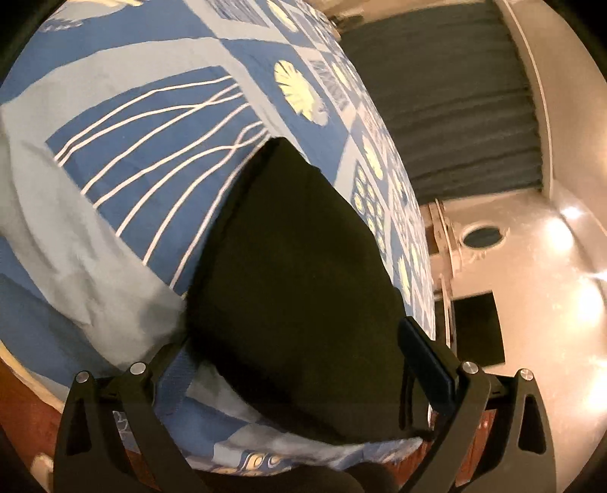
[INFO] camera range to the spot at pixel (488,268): 2.190 m
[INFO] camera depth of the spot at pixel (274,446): 0.130 m
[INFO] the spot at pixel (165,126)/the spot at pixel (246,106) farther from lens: The spot at pixel (246,106)
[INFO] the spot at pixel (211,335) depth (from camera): 0.094 m
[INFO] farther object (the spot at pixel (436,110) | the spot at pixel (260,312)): The spot at pixel (436,110)
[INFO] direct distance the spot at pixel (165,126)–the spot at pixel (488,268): 3.136 m
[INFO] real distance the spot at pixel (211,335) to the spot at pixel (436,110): 3.143 m
